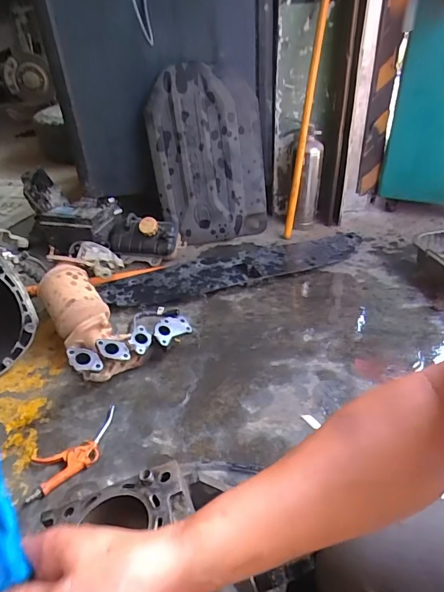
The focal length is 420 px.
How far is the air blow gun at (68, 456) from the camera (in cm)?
84.2
